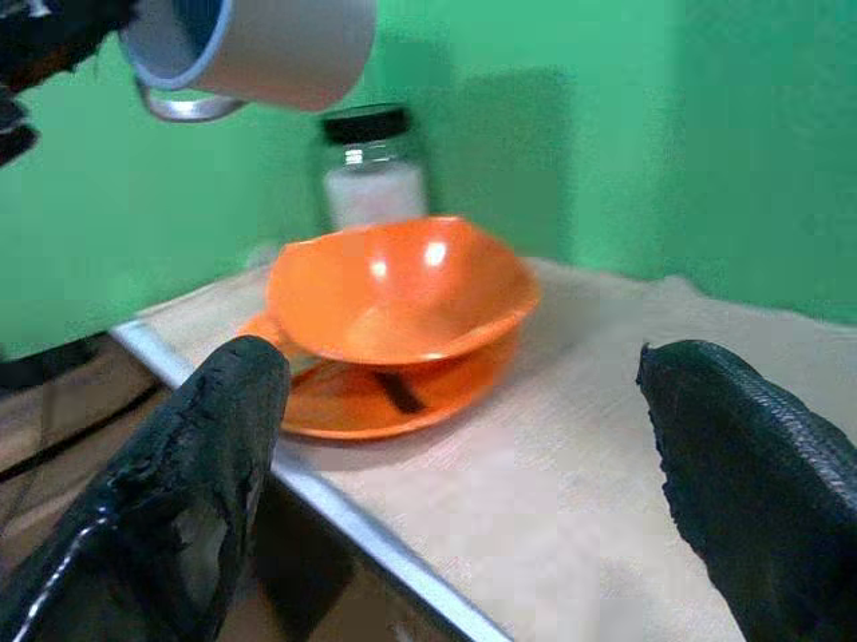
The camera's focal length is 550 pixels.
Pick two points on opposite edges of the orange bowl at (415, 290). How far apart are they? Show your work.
True span ≈ 18.0 cm
Edge pixels: (271, 312), (531, 274)
Span in pixels = √((531 − 271)² + (312 − 274)²) = 263 px
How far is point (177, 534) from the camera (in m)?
0.061
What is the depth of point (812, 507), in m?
0.060
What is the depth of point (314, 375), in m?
0.390
